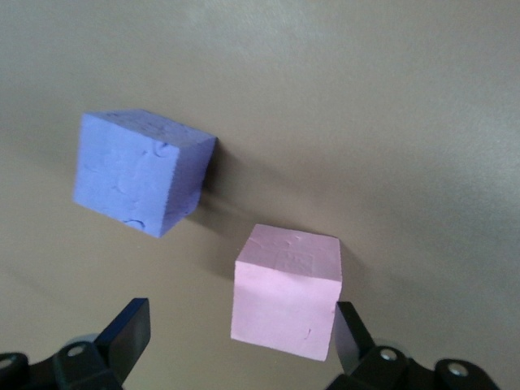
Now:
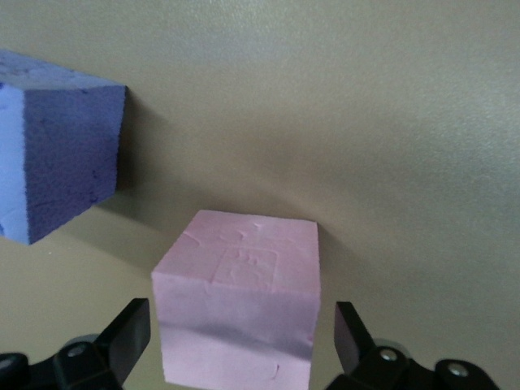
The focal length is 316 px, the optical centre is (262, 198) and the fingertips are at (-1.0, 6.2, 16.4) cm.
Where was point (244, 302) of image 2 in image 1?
[292, 284]
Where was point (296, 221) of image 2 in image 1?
[325, 237]
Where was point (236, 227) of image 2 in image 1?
[284, 237]
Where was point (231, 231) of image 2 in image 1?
[281, 240]
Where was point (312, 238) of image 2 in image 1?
[336, 248]
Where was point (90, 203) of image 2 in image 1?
[185, 214]
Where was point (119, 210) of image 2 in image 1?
[197, 220]
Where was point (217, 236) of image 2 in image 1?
[272, 242]
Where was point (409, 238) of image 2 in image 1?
[405, 254]
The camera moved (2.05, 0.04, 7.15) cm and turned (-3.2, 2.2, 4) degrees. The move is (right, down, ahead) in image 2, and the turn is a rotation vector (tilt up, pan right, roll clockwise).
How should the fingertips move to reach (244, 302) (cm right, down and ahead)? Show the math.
Match in image 1: (292, 284)
Lens distortion: small
Corrected for the turn = (292, 284) rotated by (3.2, -2.2, -4) degrees = (285, 263)
Parallax in x = 285 - 244 = 41 px
Pixels from centre = 285 - 262 = 23 px
Depth = (focal length × move right - pixels from centre × move ahead) / parallax = (316 × 2.05 - 23 × 7.15) / 41 = (647.8 - 164.45) / 41 = 483.35 / 41 = 11.8 cm
Right of the camera = (x - centre x) × depth / focal length = (244 - 262) × 11.8 / 316 = -0.7 cm
Down from the camera = (y - centre y) × depth / focal length = (302 - 198) × 11.8 / 316 = 3.9 cm
From the fingertips = (right, down, depth) - fingertips = (-0.7, 3.9, 11.8) - (-1.0, 6.2, 16.4) = (0.3, -2.3, -4.6) cm
Would the fingertips close on that exact spot? no
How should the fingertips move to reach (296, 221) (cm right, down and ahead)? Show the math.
Match in image 1: (325, 237)
Lens distortion: small
Corrected for the turn = (325, 237) rotated by (3.2, -2.2, -4) degrees = (314, 215)
Parallax in x = 314 - 296 = 18 px
Pixels from centre = 314 - 262 = 52 px
Depth = (focal length × move right - pixels from centre × move ahead) / parallax = (316 × 2.05 - 52 × 7.15) / 18 = (647.8 - 371.8) / 18 = 276 / 18 = 15.3 cm
Right of the camera = (x - centre x) × depth / focal length = (296 - 262) × 15.3 / 316 = 1.6 cm
Down from the camera = (y - centre y) × depth / focal length = (221 - 198) × 15.3 / 316 = 1.1 cm
From the fingertips = (right, down, depth) - fingertips = (1.6, 1.1, 15.3) - (-1.0, 6.2, 16.4) = (2.6, -5.1, -1.1) cm
Would the fingertips close on that exact spot? no
